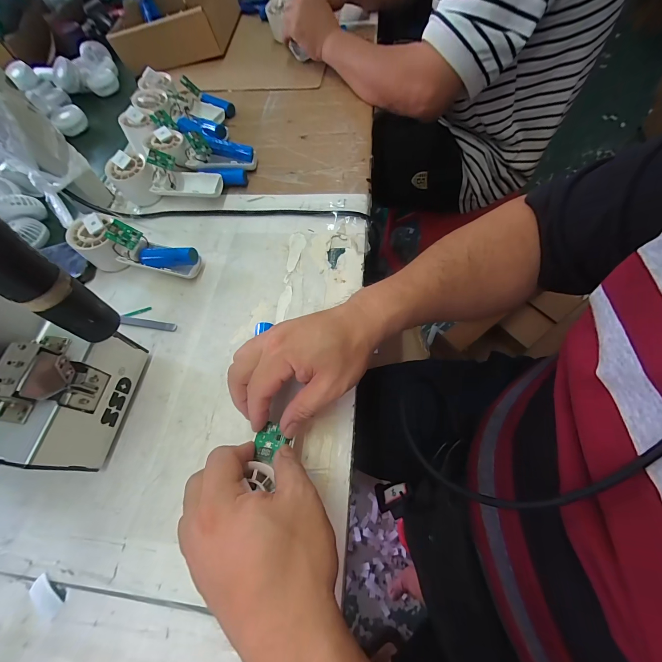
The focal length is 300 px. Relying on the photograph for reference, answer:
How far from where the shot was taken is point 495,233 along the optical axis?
11.31 inches

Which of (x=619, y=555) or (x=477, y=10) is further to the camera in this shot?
(x=477, y=10)

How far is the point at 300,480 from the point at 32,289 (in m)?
0.222

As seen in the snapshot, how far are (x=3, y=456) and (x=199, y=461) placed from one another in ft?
0.467

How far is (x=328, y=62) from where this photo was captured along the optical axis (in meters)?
0.572

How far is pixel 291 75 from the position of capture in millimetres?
598

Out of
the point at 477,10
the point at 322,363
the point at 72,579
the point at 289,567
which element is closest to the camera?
the point at 289,567

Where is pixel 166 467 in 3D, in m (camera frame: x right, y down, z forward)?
(-0.162, 0.135, 0.295)

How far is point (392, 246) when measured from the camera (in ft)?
4.030

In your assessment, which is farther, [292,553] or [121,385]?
[121,385]

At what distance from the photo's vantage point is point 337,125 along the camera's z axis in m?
0.512

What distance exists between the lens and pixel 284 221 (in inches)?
16.59

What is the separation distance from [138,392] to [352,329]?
256 mm

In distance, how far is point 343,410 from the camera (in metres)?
0.302

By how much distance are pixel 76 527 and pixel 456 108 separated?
84.1cm

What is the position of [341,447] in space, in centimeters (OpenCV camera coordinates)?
(1.0, 11.2, 28.7)

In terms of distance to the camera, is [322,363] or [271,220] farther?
[271,220]

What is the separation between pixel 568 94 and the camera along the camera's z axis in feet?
1.762

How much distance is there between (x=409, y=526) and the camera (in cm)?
35.7

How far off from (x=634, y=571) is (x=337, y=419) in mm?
213

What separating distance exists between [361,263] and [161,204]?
1.079ft

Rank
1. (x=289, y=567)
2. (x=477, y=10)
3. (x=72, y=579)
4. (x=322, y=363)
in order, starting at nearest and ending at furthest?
(x=289, y=567), (x=322, y=363), (x=72, y=579), (x=477, y=10)

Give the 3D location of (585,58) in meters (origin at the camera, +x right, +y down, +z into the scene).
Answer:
(0.422, -0.451, 0.497)
